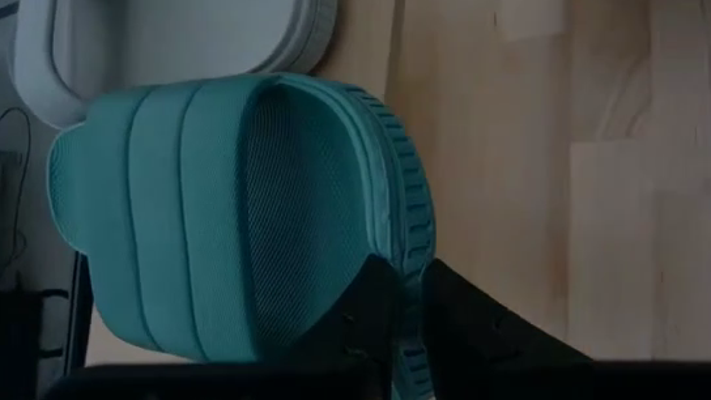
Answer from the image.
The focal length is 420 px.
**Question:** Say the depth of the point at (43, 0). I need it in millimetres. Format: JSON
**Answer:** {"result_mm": 222}

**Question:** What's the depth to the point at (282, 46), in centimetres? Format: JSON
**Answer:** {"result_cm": 19.1}

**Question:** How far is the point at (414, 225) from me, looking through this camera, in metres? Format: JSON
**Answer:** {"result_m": 0.101}

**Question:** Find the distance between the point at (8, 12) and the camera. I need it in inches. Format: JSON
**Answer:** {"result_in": 103.4}

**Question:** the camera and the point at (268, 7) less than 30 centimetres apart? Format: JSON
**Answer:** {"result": true}

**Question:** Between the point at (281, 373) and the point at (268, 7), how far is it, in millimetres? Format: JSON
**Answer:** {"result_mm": 189}

